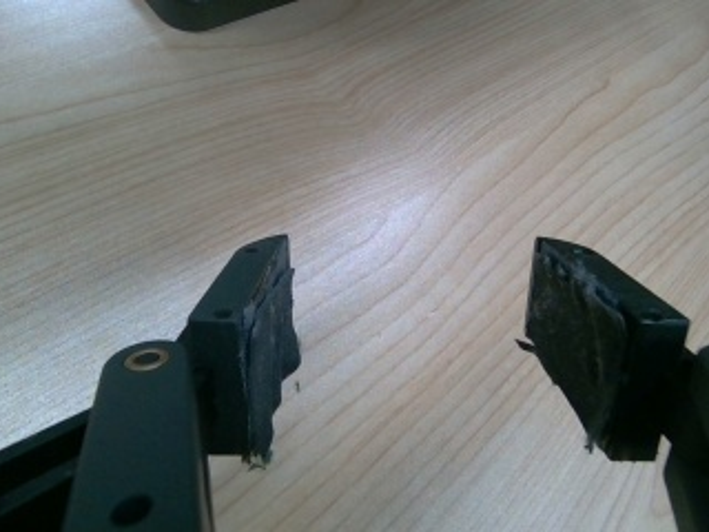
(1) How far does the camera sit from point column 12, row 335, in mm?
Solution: 121
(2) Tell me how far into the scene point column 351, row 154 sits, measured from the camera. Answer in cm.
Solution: 17.4
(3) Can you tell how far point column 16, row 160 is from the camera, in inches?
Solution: 5.5
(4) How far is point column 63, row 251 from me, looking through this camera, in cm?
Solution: 13.3
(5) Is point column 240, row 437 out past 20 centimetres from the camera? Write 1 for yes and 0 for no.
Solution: 0
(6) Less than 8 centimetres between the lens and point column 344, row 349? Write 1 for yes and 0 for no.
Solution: 0
